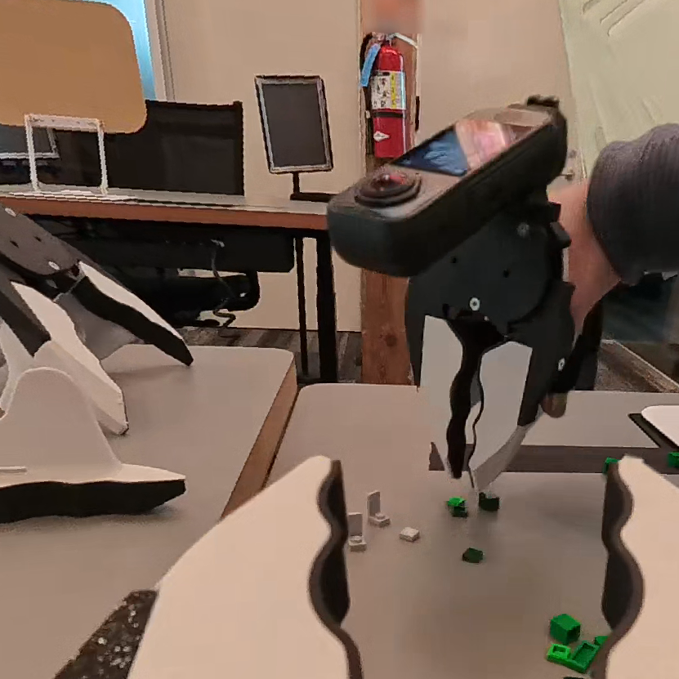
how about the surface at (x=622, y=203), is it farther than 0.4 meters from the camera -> no
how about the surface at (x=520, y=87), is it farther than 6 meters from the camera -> no
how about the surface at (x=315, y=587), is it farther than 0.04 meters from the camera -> yes
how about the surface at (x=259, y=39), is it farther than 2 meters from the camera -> yes
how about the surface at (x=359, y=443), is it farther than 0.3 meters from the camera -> yes
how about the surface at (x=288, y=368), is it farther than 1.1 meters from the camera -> no
